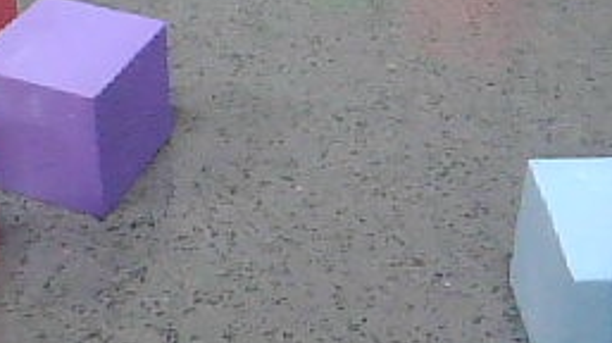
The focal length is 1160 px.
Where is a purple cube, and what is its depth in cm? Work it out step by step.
Position in the image: (67, 89)
Edge pixels: (40, 197), (93, 4)
Span in pixels = sqrt((93 - 40)^2 + (197 - 4)^2) = 200 px
Actual span ≈ 8.2 cm
Distance = focal length * actual span / span in pixels = 1160 * 8.2 / 200 = 47.6 cm
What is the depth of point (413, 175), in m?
0.50
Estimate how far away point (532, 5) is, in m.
0.62
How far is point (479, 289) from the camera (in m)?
0.44
